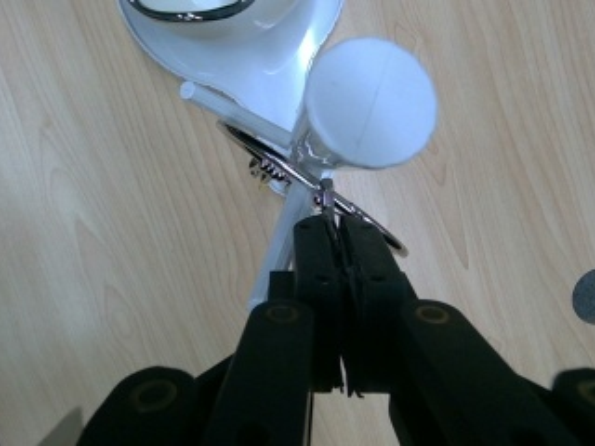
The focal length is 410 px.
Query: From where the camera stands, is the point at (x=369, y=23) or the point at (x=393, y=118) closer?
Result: point at (x=393, y=118)
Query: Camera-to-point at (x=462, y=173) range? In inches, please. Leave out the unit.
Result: 12.7
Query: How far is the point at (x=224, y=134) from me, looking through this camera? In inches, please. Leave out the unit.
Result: 12.2
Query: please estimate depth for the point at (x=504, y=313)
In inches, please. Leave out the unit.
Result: 13.3
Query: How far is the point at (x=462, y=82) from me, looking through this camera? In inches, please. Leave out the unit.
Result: 12.4
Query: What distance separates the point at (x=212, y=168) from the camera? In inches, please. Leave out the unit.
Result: 12.3
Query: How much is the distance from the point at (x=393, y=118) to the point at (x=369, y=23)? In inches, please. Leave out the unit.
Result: 11.5
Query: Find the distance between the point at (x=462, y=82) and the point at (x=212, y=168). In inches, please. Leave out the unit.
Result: 8.1
